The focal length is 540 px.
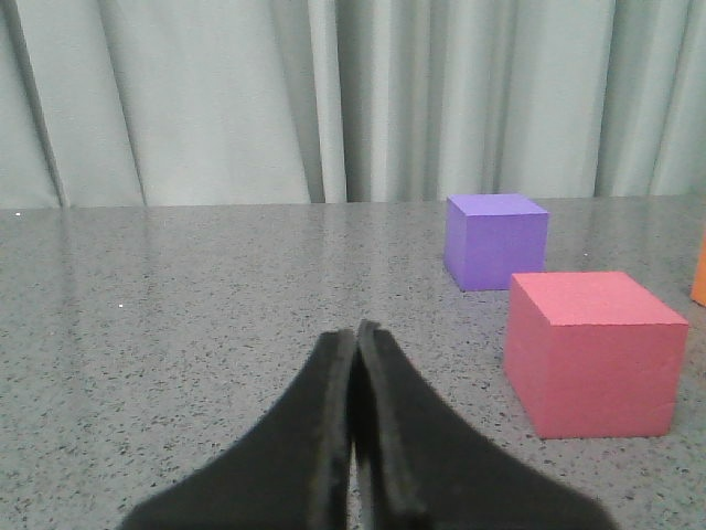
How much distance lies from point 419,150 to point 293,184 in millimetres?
160

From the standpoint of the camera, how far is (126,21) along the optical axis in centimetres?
58.5

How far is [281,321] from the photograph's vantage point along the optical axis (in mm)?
363

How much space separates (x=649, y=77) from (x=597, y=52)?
0.07 metres

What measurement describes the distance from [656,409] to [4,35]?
0.67m

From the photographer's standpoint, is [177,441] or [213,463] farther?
[177,441]

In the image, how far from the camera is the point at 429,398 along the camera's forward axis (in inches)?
3.42

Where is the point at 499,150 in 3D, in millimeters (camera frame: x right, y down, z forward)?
(184, -113, 686)

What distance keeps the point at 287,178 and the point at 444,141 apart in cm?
19.5

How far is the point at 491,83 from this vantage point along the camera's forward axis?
0.64 metres

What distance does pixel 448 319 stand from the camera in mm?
364

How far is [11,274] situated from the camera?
45.3cm

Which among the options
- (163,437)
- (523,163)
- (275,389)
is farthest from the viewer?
(523,163)

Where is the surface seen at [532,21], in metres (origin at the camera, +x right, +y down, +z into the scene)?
(0.203, -0.249, 0.621)

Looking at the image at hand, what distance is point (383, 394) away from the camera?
0.09 metres

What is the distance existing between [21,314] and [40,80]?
32.5cm

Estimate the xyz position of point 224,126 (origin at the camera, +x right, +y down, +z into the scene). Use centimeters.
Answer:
(-15.0, -13.1, 62.6)

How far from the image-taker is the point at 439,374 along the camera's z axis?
0.988 ft

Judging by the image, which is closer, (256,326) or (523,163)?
(256,326)

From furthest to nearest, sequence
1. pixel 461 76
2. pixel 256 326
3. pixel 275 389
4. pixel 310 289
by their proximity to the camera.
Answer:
pixel 461 76 → pixel 310 289 → pixel 256 326 → pixel 275 389

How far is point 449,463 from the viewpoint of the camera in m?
0.07

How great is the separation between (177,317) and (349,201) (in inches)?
13.87

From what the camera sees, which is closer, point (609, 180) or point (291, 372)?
point (291, 372)
